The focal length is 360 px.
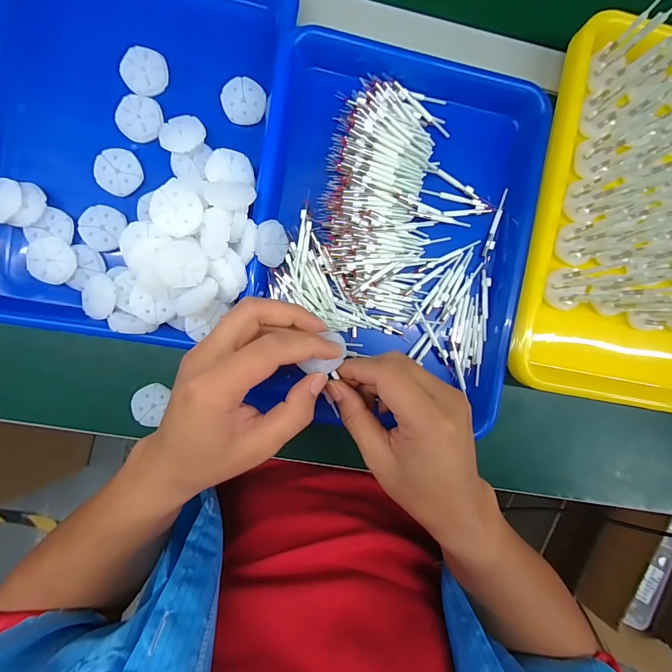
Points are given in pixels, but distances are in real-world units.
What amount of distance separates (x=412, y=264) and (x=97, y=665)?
35.9cm

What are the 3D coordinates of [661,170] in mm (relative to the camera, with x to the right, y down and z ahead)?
(298, -152, 329)

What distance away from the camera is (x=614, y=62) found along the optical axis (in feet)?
1.032

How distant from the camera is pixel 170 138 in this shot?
309mm

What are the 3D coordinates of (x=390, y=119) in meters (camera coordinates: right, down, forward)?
(0.048, -0.189, 0.314)

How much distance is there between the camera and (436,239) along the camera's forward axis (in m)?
0.342

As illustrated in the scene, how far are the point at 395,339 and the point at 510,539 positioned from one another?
0.637ft

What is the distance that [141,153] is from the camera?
317 millimetres

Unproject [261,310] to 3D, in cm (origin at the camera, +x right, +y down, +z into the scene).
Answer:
(-5.0, -1.7, 24.0)

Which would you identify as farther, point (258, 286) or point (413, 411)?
point (258, 286)

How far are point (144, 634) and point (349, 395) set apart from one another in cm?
19.4

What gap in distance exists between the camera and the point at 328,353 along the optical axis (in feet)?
0.788

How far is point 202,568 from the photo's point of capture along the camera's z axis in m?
0.276

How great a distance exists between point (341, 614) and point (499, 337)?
0.271 m

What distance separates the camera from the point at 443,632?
29.3 cm

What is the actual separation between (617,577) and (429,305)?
2.280 feet

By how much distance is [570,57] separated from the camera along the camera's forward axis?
31.9 cm

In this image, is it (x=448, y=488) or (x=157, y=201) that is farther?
(x=157, y=201)

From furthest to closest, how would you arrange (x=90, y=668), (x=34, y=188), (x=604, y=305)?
1. (x=604, y=305)
2. (x=34, y=188)
3. (x=90, y=668)

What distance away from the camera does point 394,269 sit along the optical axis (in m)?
0.325

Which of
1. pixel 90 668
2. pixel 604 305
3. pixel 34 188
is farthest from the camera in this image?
pixel 604 305

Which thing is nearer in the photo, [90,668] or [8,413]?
[90,668]

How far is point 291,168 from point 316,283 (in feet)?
0.353
